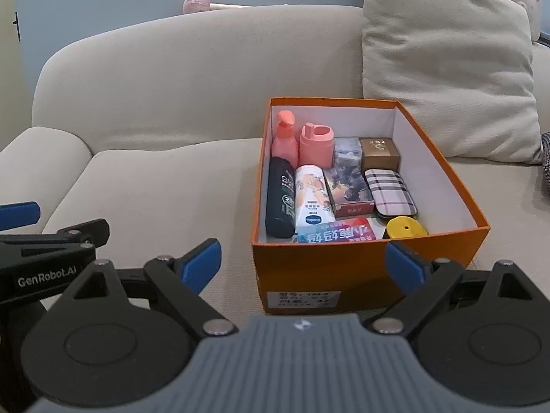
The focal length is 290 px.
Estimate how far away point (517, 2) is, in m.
0.539
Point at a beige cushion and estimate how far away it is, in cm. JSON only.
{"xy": [448, 75], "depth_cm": 47.2}
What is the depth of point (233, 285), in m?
0.295
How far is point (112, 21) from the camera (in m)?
0.622
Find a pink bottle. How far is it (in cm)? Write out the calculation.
Pixel: (285, 142)
Edges: (284, 110), (284, 159)
Apparent size = 159 - 110 = 49 px
Real size ~ 7.3 cm
Distance from the camera = focal length * real size / apparent size = 290 * 7.3 / 49 = 43.2 cm
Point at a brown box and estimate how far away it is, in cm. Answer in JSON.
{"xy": [378, 152], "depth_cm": 44.2}
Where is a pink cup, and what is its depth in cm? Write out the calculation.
Pixel: (315, 144)
Edges: (298, 144), (334, 147)
Apparent size = sqrt((334 - 298)**2 + (147 - 144)**2) = 36 px
Real size ~ 5.3 cm
Distance from the camera = focal length * real size / apparent size = 290 * 5.3 / 36 = 42.7 cm
